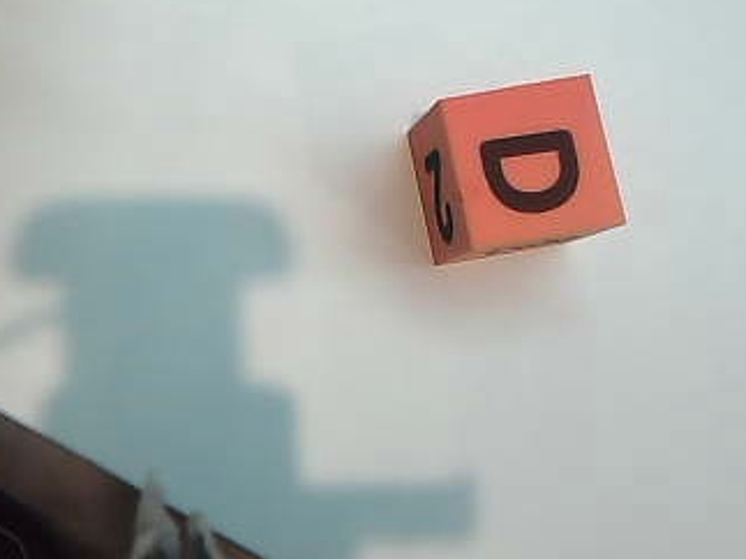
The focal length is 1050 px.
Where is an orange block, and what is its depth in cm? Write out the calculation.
Position in the image: (511, 165)
Edge pixels: (420, 186), (608, 149)
Size in pixels = √((608 − 420)² + (186 − 149)²) = 192 px
True size ≈ 6.4 cm
Distance = focal length × true size ÷ size in pixels = 1050 × 6.4 ÷ 192 = 35.0 cm
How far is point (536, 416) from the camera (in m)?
0.371
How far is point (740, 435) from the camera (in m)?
0.377
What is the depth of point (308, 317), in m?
0.370
